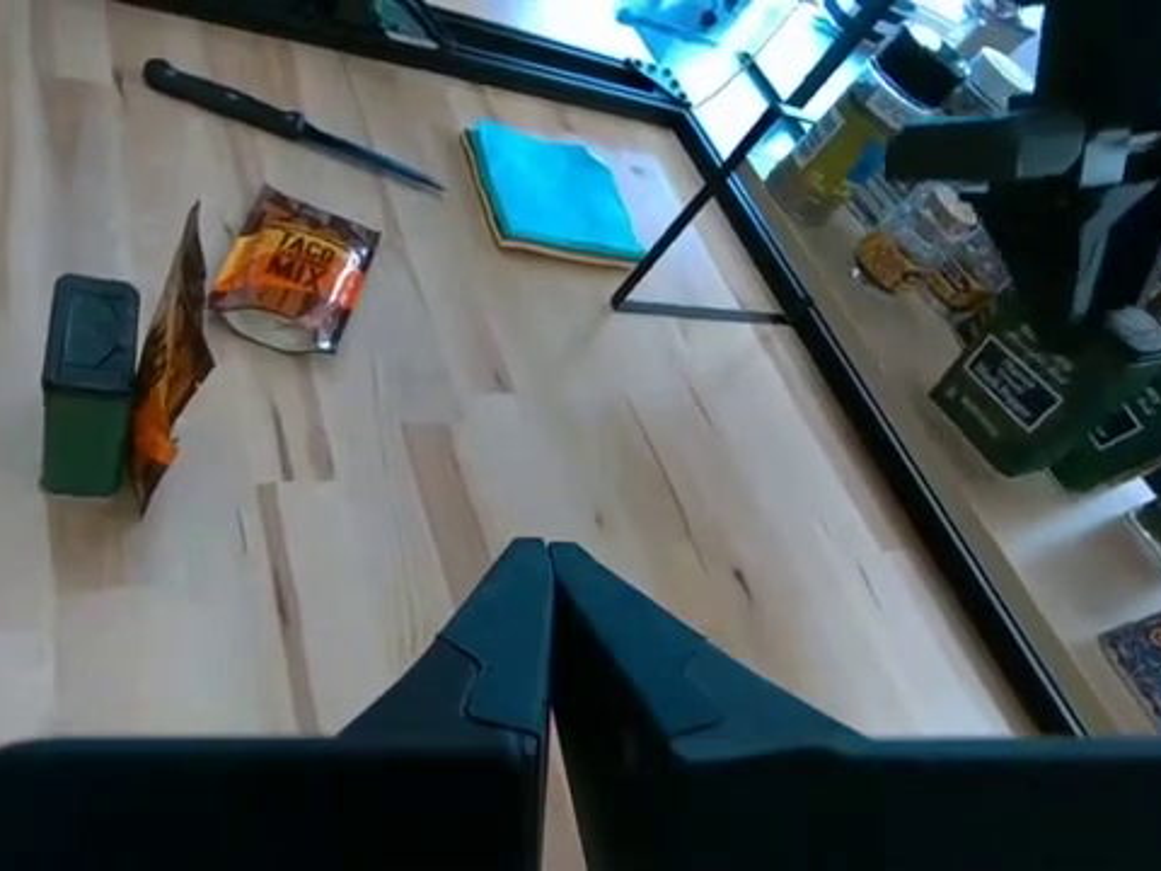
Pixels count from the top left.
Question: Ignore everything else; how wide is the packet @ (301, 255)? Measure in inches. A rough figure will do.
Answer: 3

